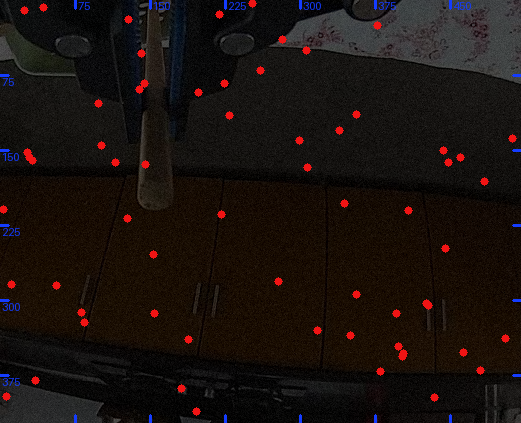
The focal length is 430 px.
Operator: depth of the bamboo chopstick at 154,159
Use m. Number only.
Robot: 0.10
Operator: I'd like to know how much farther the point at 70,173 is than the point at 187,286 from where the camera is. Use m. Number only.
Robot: 0.34
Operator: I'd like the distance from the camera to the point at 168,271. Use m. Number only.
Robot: 1.36
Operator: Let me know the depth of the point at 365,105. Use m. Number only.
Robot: 1.29
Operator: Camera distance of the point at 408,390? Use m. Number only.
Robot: 1.25
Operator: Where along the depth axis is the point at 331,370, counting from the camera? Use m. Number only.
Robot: 1.20
